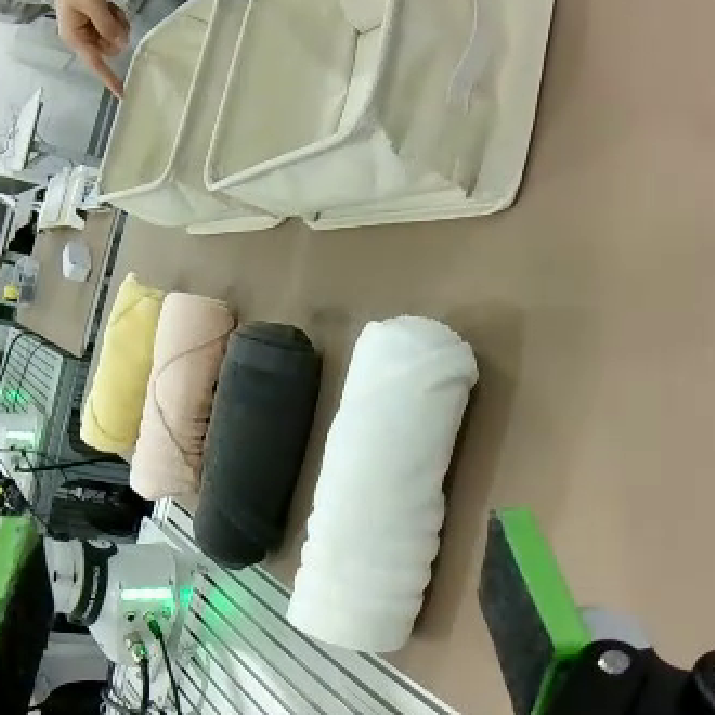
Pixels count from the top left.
Question: How far away does the dark grey towel near (267, 386) sit from the point where this was shot? Reply in plain English.
Answer: Roughly 632 millimetres from the viewpoint.

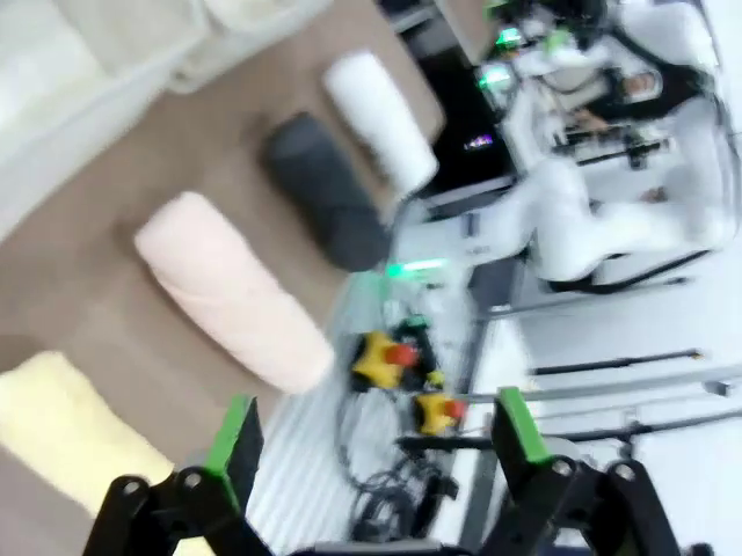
Question: How far away does the pale yellow towel near (58, 425) sit from the point where this was shot? Reply in plain English.
Answer: Roughly 201 millimetres from the viewpoint.

